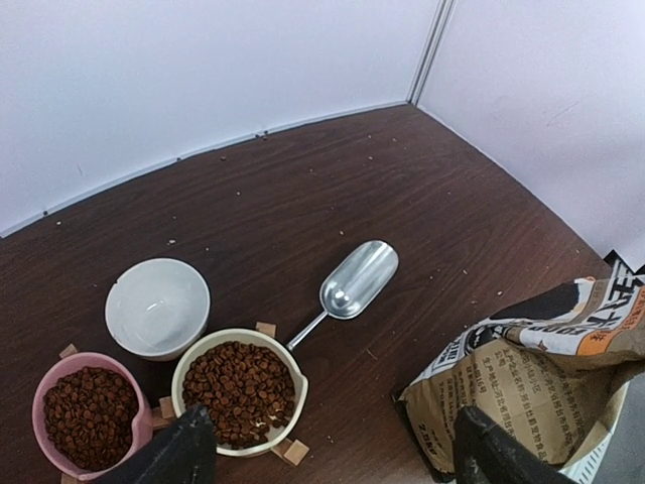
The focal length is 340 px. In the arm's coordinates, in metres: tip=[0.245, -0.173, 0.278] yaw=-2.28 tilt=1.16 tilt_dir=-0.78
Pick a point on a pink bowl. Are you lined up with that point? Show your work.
Pink bowl: pixel (73, 363)
Spot straight below the gripper: (289, 477)
Offset right in the image ≈ -0.235 m
Offset up in the image ≈ 0.067 m
Image right, in the arm's axes = (cos(yaw), sin(yaw)) = (cos(-2.28), sin(-2.28)) = (-0.651, -0.759)
Image up, in the arm's axes = (-sin(yaw), cos(yaw)) = (0.759, -0.651)
Move = offset right * image right + offset up * image up = -0.235 * (-0.651, -0.759) + 0.067 * (0.759, -0.651) = (0.204, 0.135) m
Target = tip + move = (0.245, -0.173) + (0.204, 0.135) = (0.449, -0.038) m
Length of the move = sqrt(0.204^2 + 0.135^2) = 0.245 m
Lined up (within 0.02 m)? 0.245 >= 0.02, so no
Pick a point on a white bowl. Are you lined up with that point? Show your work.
White bowl: pixel (157, 305)
Spot straight below the gripper: (289, 477)
Offset right in the image ≈ -0.168 m
Offset up in the image ≈ 0.167 m
Image right, in the arm's axes = (cos(yaw), sin(yaw)) = (cos(-2.28), sin(-2.28)) = (-0.651, -0.759)
Image up, in the arm's axes = (-sin(yaw), cos(yaw)) = (0.759, -0.651)
Move = offset right * image right + offset up * image up = -0.168 * (-0.651, -0.759) + 0.167 * (0.759, -0.651) = (0.236, 0.019) m
Target = tip + move = (0.245, -0.173) + (0.236, 0.019) = (0.481, -0.154) m
Length of the move = sqrt(0.236^2 + 0.019^2) = 0.237 m
Lined up (within 0.02 m)? 0.237 >= 0.02, so no
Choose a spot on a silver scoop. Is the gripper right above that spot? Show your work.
Silver scoop: pixel (355, 282)
Spot straight below the gripper: (289, 477)
Offset right in the image ≈ 0.062 m
Offset up in the image ≈ 0.222 m
Image right, in the arm's axes = (cos(yaw), sin(yaw)) = (cos(-2.28), sin(-2.28)) = (-0.651, -0.759)
Image up, in the arm's axes = (-sin(yaw), cos(yaw)) = (0.759, -0.651)
Move = offset right * image right + offset up * image up = 0.062 * (-0.651, -0.759) + 0.222 * (0.759, -0.651) = (0.128, -0.192) m
Target = tip + move = (0.245, -0.173) + (0.128, -0.192) = (0.373, -0.365) m
Length of the move = sqrt(0.128^2 + (-0.192)^2) = 0.231 m
Lined up (within 0.02 m)? 0.231 >= 0.02, so no
